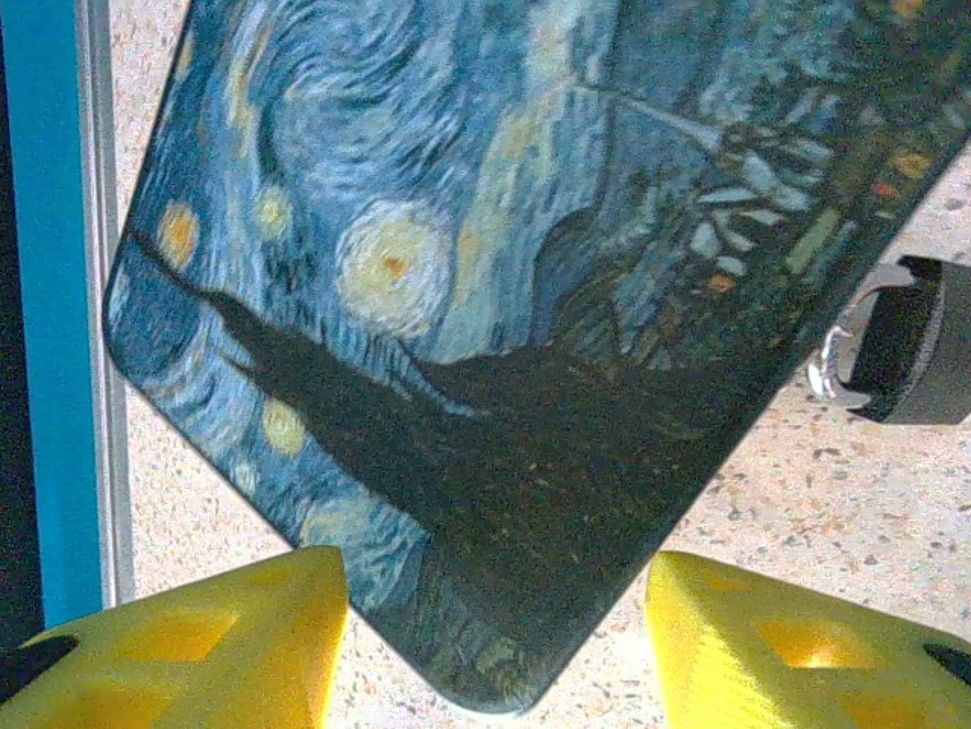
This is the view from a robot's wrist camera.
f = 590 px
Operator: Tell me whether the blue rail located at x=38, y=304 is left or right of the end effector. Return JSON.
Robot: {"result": "left"}
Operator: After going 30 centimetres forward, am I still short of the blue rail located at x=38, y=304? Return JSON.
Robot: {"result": false}
